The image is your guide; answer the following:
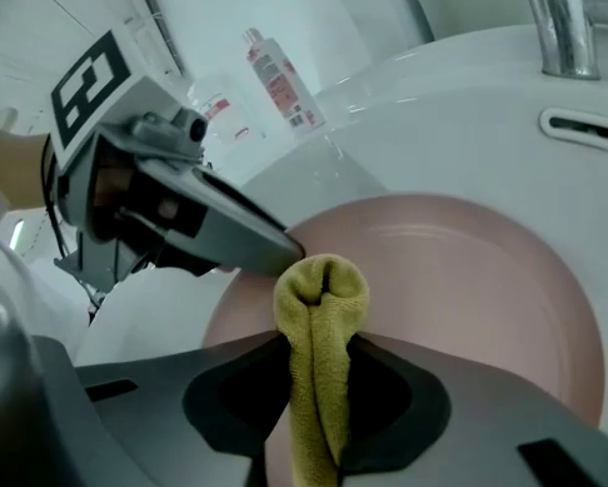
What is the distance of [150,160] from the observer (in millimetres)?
76

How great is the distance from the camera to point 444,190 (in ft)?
0.48

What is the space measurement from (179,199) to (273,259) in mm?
57

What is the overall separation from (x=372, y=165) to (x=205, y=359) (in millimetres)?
253

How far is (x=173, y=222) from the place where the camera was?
8.6 centimetres

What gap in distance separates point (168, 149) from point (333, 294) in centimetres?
12.7

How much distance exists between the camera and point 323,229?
0.407 feet

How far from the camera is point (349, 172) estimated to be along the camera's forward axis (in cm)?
27.0

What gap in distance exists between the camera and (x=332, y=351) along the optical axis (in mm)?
83

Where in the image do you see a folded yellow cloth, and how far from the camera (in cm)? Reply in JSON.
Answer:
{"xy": [318, 302], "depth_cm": 9.4}

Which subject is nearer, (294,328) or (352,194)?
(294,328)

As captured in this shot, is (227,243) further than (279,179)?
No

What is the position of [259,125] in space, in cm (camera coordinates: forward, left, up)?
(117.8, 31.8, 81.2)

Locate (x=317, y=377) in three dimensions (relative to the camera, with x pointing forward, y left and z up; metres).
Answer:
(0.085, -0.006, -0.069)

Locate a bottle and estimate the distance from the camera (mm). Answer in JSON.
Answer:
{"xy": [280, 82], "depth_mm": 266}

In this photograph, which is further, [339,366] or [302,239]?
[302,239]

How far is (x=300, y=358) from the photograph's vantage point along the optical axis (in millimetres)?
87

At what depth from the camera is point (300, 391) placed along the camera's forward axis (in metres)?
0.09

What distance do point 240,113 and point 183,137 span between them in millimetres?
1327
